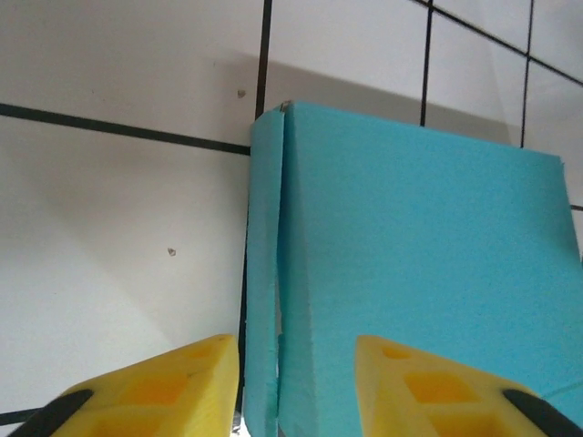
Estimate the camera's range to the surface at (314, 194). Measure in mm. That's 127 mm.
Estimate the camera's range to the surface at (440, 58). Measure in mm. That's 210 mm.
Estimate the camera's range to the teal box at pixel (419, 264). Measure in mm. That's 148 mm.
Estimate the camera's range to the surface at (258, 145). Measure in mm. That's 143 mm.
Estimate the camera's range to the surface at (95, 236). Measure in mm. That's 128 mm.
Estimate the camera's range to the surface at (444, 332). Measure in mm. That's 150 mm.
